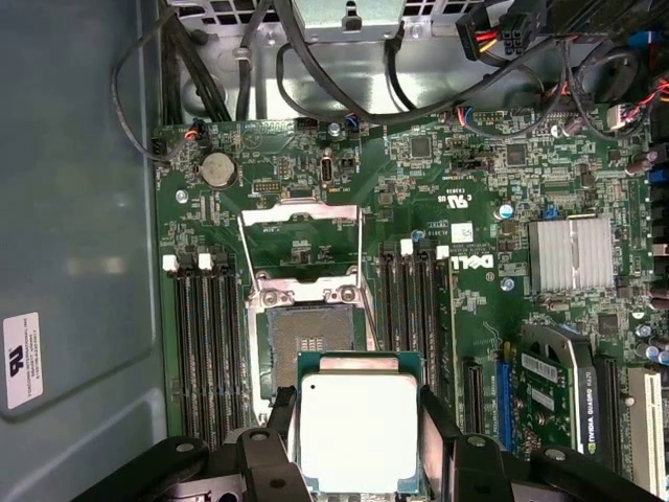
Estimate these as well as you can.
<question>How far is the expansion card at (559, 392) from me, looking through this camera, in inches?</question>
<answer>I'd estimate 7.5 inches.</answer>
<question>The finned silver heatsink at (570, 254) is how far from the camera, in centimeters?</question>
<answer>It's 24.1 centimeters away.</answer>
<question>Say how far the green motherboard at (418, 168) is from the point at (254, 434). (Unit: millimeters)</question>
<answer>Somewhere around 190 millimeters.</answer>
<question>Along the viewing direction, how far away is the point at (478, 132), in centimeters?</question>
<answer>Approximately 23.5 centimeters.</answer>
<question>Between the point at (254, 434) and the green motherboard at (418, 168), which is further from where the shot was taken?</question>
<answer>I'd go with the green motherboard at (418, 168).</answer>
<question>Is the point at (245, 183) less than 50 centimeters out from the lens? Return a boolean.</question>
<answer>true</answer>
